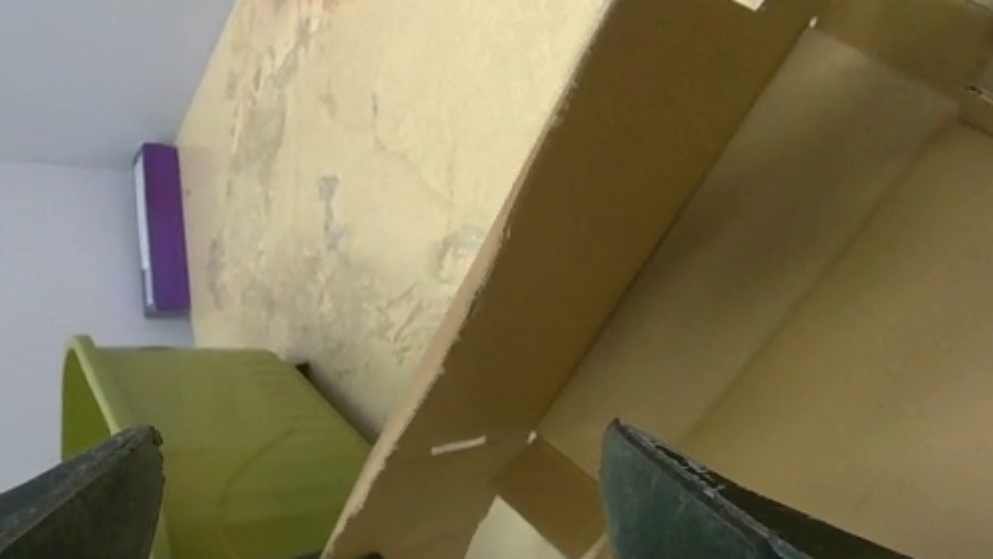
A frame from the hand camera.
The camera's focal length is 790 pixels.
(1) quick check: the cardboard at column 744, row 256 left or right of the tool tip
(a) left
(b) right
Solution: (b) right
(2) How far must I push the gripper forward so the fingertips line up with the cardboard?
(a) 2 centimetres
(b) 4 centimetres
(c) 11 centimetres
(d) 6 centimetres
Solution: (c) 11 centimetres
